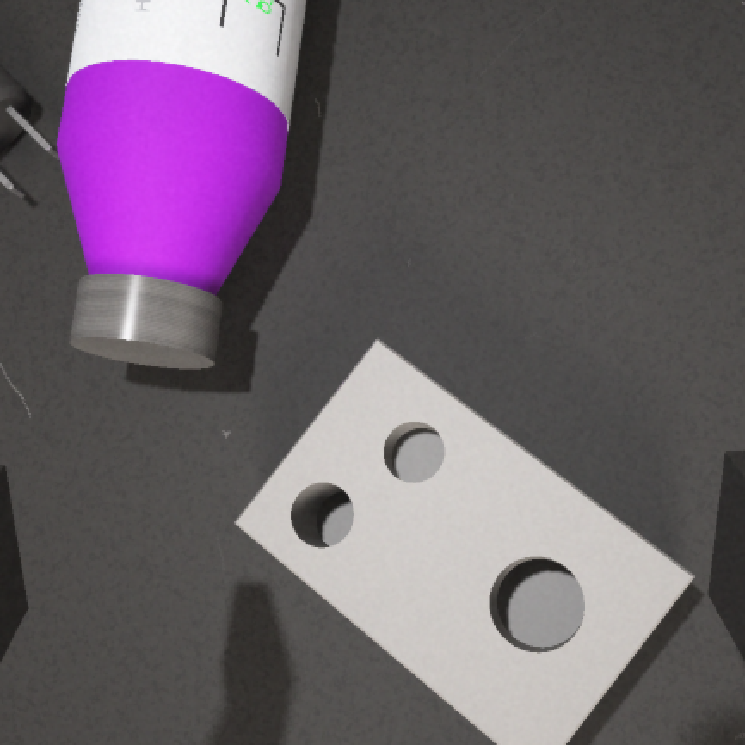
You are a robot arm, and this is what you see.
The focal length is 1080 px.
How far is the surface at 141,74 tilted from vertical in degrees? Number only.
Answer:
85
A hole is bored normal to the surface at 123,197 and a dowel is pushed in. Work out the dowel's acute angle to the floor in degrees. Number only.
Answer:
68
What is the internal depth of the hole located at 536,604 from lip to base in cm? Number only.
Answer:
2
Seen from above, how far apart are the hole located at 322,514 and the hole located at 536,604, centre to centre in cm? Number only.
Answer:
4
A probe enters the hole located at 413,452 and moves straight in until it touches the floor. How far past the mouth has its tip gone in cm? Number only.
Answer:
1
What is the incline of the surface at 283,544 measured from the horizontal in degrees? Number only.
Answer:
0
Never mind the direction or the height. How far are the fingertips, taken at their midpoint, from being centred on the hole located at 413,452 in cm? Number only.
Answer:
2
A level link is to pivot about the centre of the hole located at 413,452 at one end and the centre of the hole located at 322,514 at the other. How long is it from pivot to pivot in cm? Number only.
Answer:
2
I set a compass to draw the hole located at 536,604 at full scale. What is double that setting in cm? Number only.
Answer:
2
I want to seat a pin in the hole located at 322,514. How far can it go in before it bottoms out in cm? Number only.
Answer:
2
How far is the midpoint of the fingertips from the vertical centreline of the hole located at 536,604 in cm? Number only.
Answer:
2
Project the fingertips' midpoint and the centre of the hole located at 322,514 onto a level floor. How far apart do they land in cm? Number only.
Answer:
2
